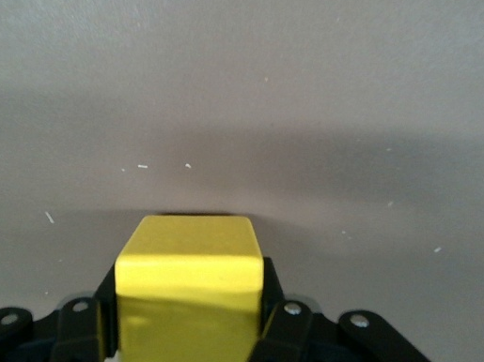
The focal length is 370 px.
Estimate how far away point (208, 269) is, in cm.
12.8
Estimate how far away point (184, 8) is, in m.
0.16
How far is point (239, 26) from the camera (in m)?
0.16
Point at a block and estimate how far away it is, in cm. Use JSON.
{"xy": [188, 261], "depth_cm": 12.8}
